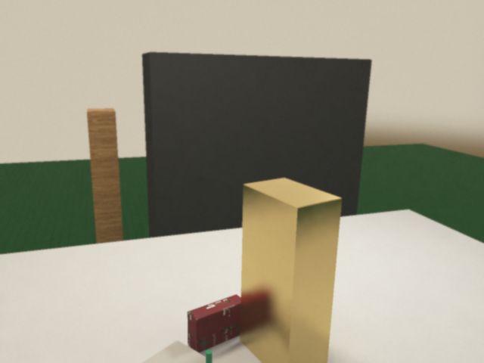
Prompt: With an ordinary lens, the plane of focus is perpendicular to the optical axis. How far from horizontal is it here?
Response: 75°.

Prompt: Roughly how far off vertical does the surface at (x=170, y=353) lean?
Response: 90°.

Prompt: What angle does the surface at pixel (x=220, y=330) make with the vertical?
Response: 0°.

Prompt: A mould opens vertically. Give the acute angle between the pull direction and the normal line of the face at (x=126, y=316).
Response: 0°.

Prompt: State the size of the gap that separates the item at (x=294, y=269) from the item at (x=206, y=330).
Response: 0.008 m.

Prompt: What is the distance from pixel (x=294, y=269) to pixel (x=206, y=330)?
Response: 0.152 m.

